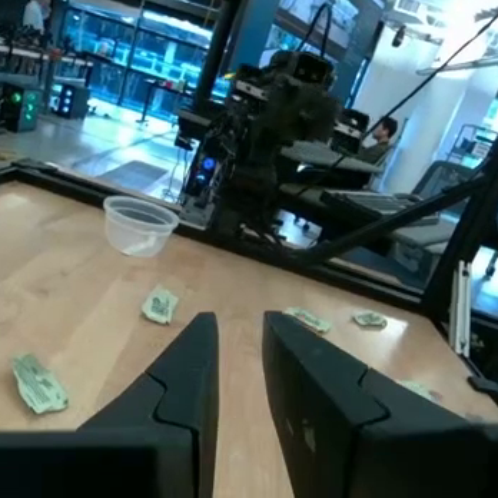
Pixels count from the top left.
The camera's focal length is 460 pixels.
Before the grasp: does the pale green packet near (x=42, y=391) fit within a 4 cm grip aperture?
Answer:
Yes
